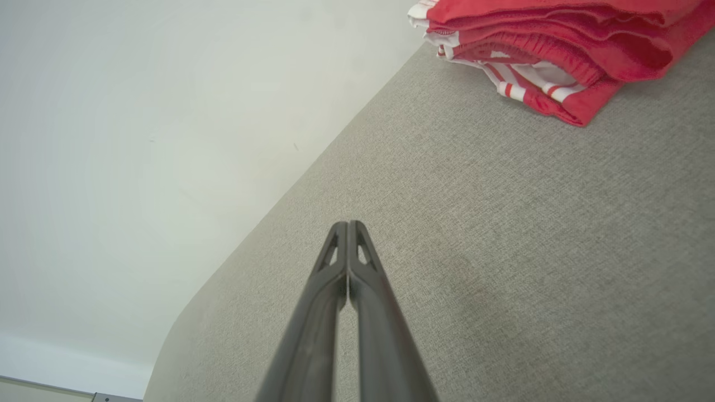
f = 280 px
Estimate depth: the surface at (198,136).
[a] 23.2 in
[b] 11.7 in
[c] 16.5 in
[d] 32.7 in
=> [a]
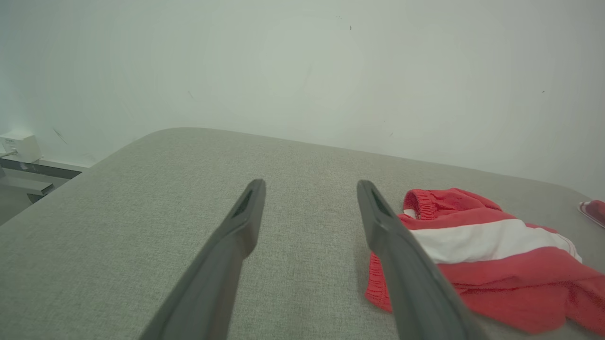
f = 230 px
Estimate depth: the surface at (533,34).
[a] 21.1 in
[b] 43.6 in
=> [a]
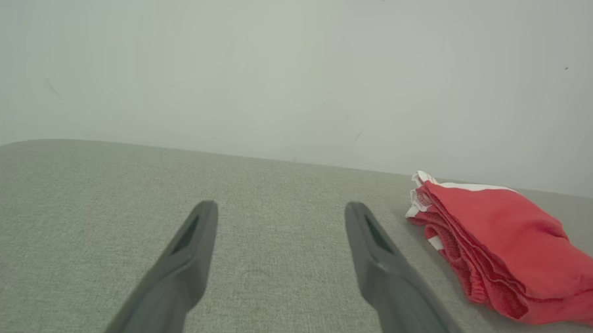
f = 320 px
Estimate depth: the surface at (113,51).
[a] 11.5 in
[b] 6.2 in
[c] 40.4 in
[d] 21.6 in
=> [d]
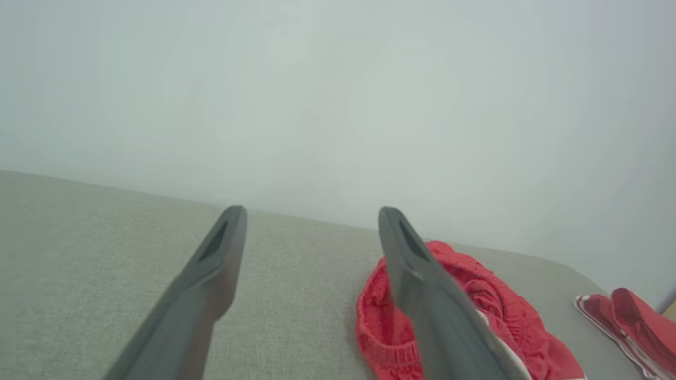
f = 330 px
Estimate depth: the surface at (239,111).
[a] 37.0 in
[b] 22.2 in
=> [b]
